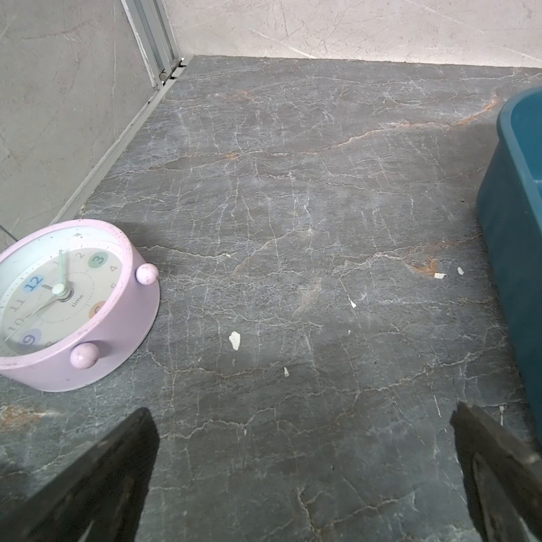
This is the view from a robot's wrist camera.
Relative to my fingertips, how far to the side is the round lavender alarm clock at 56,304?
[A] 0.134 m to the right
[B] 0.134 m to the left
-> B
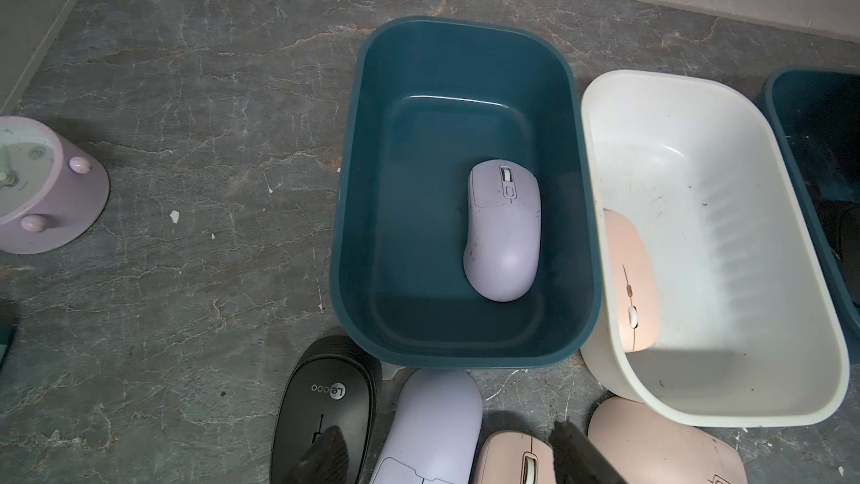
Relative to my fingertips, how far to the side is the lavender mouse at 425,465?
-> 0.015 m to the left
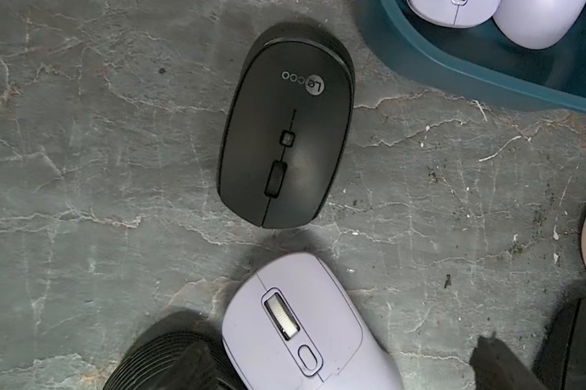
Relative to my fingertips, how far to the side is the lavender mouse at 310,364?
-> 0.016 m to the left
